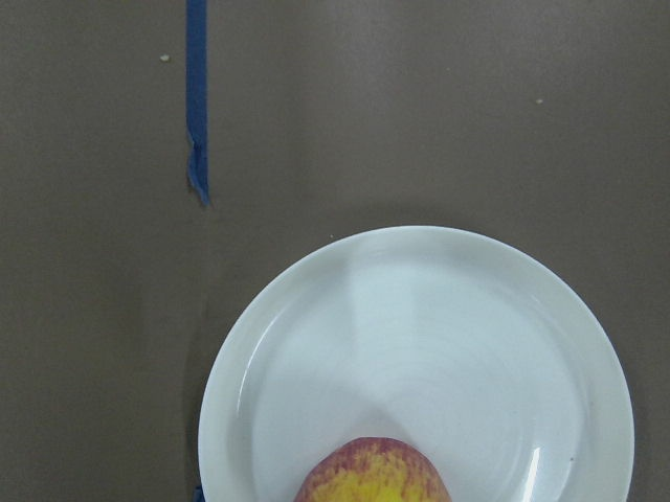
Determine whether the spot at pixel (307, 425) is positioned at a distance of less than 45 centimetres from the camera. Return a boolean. True
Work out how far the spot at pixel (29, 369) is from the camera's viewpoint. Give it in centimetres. 22.5 centimetres.
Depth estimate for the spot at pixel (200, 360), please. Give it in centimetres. 22.5 centimetres.
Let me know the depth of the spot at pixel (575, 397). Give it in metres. 0.217 metres.
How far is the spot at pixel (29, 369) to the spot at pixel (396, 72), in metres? 0.220 metres.
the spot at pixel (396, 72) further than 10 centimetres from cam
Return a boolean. True
